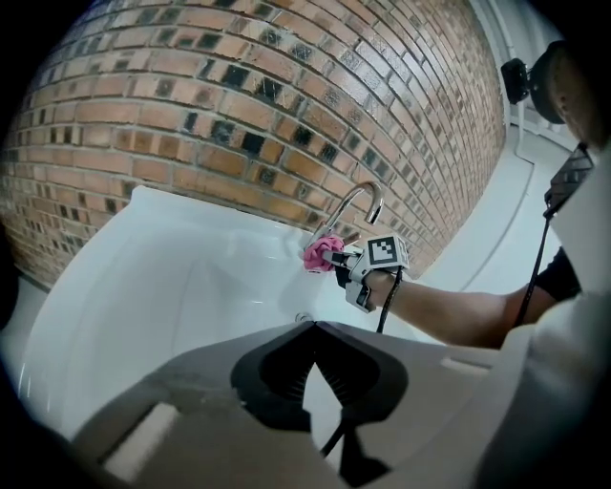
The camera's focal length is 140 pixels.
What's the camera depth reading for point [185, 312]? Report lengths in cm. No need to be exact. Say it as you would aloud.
Nineteen centimetres.

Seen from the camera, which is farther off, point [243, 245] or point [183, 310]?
Point [243, 245].

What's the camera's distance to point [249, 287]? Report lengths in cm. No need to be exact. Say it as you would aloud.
Twenty-eight centimetres.

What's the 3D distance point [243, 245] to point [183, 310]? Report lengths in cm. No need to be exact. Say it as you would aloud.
Nineteen centimetres.

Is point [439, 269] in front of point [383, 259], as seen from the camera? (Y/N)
N.

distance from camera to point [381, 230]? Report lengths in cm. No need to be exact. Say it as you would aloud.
Fifty-eight centimetres.

